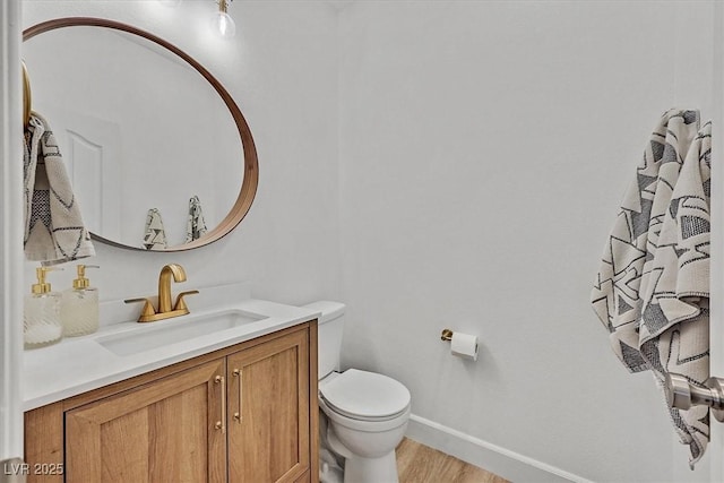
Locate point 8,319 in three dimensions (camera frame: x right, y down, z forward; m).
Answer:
(-0.38, 0.08, 0.38)

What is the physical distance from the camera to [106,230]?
1269 millimetres

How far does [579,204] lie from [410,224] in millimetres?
786

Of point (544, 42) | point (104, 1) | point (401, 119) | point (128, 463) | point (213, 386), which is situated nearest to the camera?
point (128, 463)

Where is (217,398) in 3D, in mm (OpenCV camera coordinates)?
(-428, 466, 1058)

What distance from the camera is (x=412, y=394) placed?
1.96 m

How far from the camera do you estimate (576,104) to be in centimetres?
146

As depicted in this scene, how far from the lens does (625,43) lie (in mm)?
1359

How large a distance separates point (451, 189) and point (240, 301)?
3.77 ft

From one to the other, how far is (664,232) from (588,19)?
3.92 feet

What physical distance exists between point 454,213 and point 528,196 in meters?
0.35

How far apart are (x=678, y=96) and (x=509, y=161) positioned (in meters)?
0.59

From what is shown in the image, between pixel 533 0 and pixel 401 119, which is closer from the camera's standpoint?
pixel 533 0

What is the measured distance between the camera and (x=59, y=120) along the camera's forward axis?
3.89 feet

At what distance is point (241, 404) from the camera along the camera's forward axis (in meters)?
1.12

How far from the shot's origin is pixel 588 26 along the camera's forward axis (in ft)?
4.68

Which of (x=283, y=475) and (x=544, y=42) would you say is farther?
(x=544, y=42)

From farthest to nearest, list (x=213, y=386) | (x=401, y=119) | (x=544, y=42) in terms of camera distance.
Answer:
(x=401, y=119)
(x=544, y=42)
(x=213, y=386)

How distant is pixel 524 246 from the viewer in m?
1.59

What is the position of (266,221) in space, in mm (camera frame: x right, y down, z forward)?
(-480, -102, 1791)

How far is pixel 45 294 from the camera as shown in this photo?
1.03 metres

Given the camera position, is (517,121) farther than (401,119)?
No

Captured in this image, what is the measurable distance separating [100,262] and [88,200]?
8.6 inches
